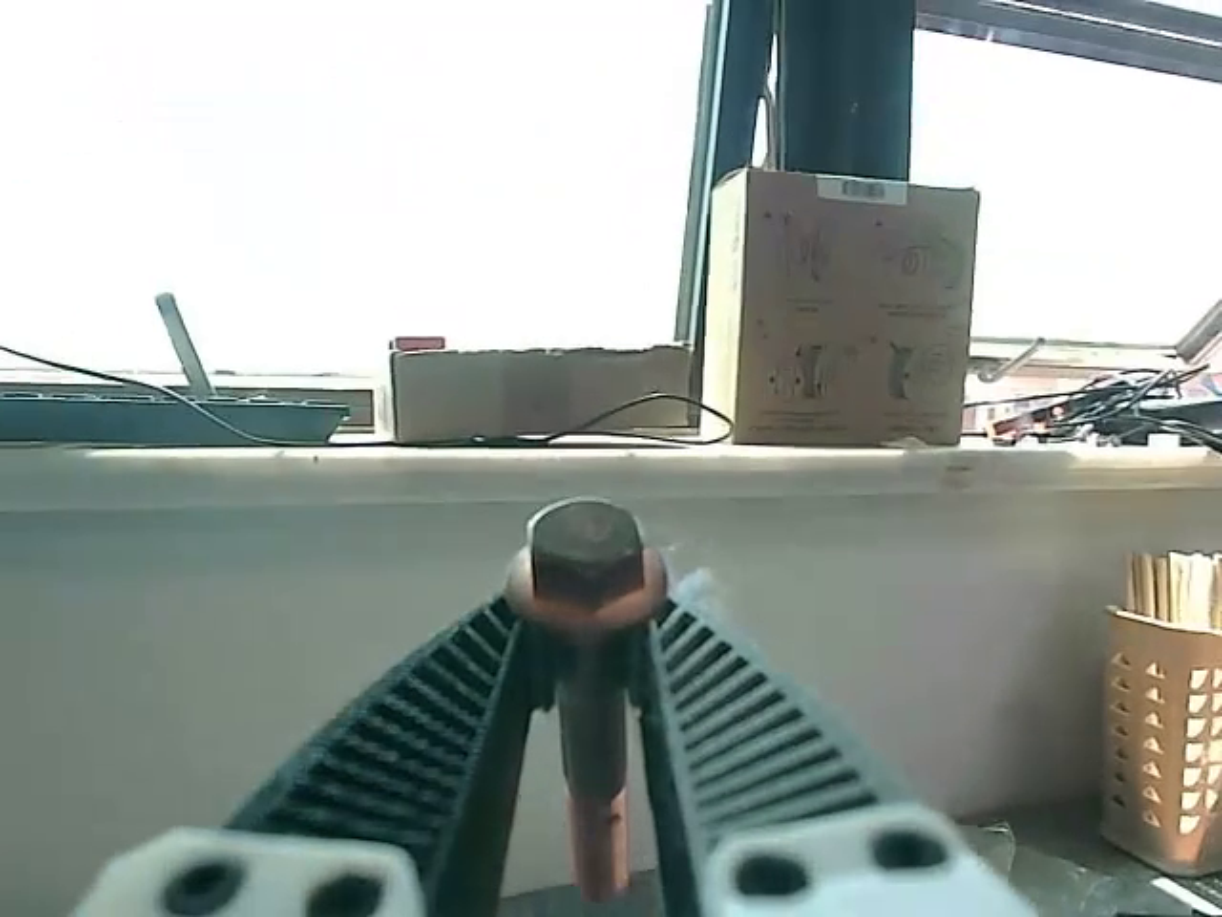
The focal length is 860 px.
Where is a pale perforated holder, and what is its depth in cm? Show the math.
Pixel: (1165, 667)
Edge pixels: (1161, 621), (1161, 870)
Apparent span = 870 - 621 = 249 px
Actual span ≈ 15.8 cm
Distance from the camera = focal length × actual span / apparent span = 860 × 15.8 / 249 = 54.6 cm
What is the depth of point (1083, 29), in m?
1.097
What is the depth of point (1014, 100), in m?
1.133
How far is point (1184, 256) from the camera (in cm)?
135.2
